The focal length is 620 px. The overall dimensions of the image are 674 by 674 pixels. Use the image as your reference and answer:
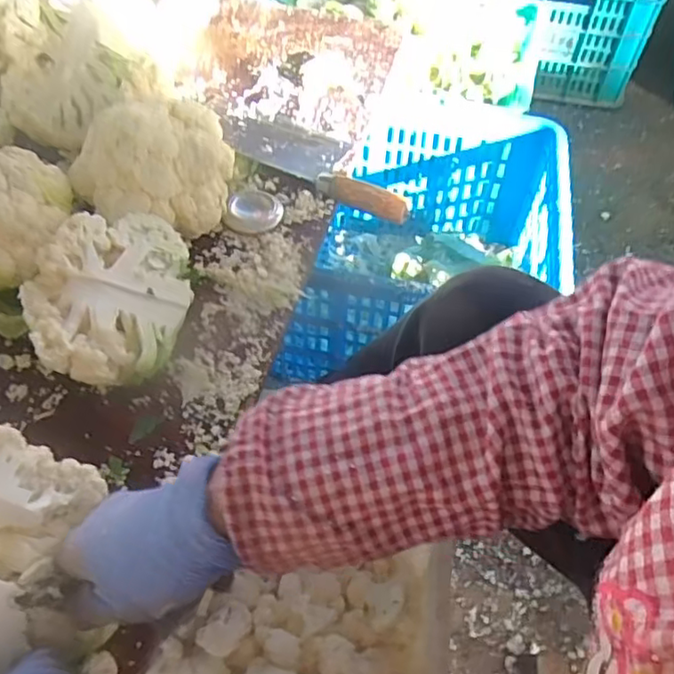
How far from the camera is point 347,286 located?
69.6 cm

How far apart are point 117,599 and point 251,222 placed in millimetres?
378

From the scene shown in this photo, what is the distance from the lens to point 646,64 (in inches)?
48.07

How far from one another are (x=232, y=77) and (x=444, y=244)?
405 millimetres

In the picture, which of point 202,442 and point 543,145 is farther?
point 543,145

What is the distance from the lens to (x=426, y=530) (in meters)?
0.312

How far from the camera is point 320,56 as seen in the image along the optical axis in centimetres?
79.0

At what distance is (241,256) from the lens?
592 millimetres

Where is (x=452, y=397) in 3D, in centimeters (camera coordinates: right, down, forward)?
(5.7, 3.0, 30.9)

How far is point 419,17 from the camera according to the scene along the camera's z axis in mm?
960

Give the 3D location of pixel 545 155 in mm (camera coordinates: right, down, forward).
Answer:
(296, -258, 878)

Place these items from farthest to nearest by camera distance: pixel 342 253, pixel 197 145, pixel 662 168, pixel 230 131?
pixel 662 168 → pixel 342 253 → pixel 230 131 → pixel 197 145

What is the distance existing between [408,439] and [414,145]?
0.709 m

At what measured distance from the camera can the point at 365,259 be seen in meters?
1.050

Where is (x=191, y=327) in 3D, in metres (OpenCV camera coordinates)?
(-0.127, -0.008, 0.542)

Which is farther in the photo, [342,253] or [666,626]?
[342,253]

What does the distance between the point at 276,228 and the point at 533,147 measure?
1.496ft

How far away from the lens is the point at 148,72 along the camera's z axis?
614mm

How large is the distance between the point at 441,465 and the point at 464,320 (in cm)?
20.8

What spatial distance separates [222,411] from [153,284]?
11.6 cm

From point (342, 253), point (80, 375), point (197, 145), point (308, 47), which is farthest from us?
point (342, 253)

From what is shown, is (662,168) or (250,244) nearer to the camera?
(250,244)

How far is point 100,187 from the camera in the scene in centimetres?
53.7
